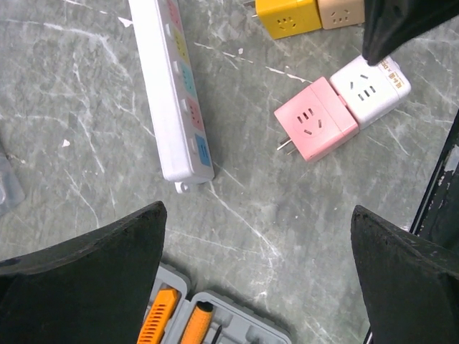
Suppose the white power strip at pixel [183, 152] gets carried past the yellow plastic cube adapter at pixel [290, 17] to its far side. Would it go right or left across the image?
Right

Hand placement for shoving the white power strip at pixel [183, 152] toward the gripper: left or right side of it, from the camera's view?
Left

